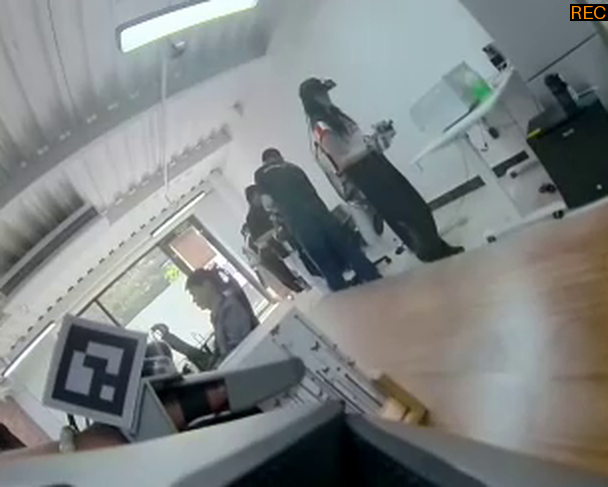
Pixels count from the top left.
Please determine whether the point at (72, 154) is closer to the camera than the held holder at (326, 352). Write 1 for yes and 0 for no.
0
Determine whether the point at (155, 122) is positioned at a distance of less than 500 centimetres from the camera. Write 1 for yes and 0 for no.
1
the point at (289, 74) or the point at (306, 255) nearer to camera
the point at (306, 255)
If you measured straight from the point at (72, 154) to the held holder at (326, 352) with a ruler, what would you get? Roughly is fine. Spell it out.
two hundred ninety-six centimetres
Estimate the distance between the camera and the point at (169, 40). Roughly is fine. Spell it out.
two hundred four centimetres
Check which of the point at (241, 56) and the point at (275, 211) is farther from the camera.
the point at (241, 56)
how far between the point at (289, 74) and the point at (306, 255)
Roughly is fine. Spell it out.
two hundred thirty-one centimetres
